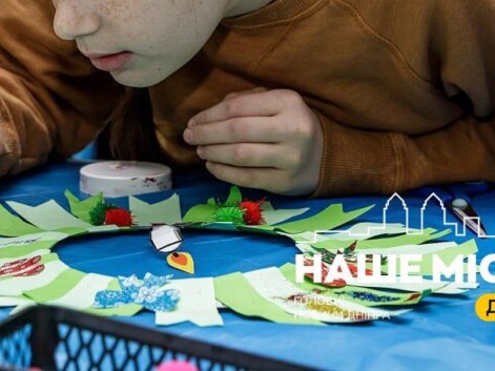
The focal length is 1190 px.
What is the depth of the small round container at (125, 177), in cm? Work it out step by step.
Edges: (79, 179), (172, 179)
Real size ≈ 8.3 cm
Apparent size = 172 - 79 = 93 px
Depth = focal length · real size / apparent size = 1190 · 8.3 / 93 = 106.2 cm
